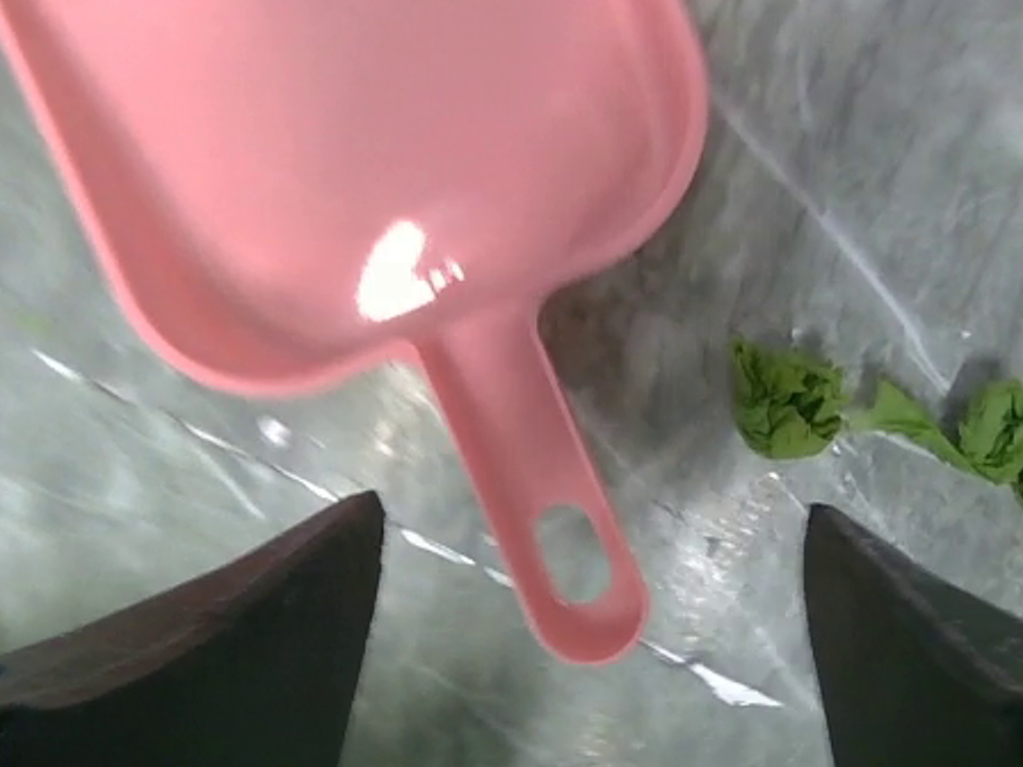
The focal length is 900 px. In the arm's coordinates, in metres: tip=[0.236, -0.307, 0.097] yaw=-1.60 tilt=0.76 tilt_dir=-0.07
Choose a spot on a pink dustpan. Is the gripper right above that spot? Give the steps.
Pink dustpan: pixel (359, 106)
Spot straight below the gripper: (596, 443)
Gap right in the picture ≈ -0.057 m
Gap up in the picture ≈ 0.083 m
Picture right, in the arm's axes = (cos(yaw), sin(yaw)) = (cos(-1.60), sin(-1.60)) = (-0.029, -1.000)
Picture up, in the arm's axes = (-sin(yaw), cos(yaw)) = (1.000, -0.029)
Move = gap right × picture right + gap up × picture up = -0.057 × (-0.029, -1.000) + 0.083 × (1.000, -0.029) = (0.085, 0.055) m
Target = tip + move = (0.236, -0.307) + (0.085, 0.055) = (0.321, -0.252) m
Distance to move = √(0.085² + 0.055²) = 0.101 m
Lined up (within 0.02 m)? 0.101 ≥ 0.02, so no
